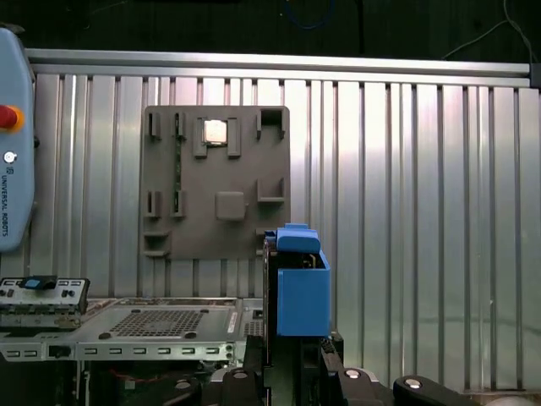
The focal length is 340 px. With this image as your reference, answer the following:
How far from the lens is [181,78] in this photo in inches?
19.05

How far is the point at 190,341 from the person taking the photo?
30.5 cm

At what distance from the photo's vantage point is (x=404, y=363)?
1.582 feet

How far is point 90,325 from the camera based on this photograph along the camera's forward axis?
0.345 meters

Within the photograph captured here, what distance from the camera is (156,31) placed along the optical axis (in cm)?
131.5

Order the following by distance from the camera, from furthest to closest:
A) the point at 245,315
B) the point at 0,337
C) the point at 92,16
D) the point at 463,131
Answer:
the point at 92,16 > the point at 463,131 > the point at 245,315 > the point at 0,337

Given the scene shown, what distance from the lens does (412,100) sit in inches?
19.59

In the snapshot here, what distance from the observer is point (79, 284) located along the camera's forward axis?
34.7 cm

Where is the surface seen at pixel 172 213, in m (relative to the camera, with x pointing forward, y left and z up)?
(0.447, 0.131, -0.009)

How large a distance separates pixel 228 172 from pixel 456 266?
1.186 ft

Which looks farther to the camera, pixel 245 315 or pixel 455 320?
pixel 455 320

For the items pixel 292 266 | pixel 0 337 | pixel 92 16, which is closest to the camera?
pixel 292 266

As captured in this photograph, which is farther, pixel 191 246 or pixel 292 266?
pixel 191 246

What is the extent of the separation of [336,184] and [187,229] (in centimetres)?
22.4

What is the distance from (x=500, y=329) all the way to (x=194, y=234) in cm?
46.8

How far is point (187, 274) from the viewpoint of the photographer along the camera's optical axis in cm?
47.3

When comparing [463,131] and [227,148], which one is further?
[463,131]

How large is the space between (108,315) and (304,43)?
1273 mm

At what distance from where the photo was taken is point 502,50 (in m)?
1.374

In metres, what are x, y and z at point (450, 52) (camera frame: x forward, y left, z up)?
(1.364, -0.744, 0.638)

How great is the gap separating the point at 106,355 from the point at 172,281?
17.6cm

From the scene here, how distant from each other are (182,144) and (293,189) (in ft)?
0.562

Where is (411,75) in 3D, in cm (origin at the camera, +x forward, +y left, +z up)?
(49.7, -21.1, 19.6)
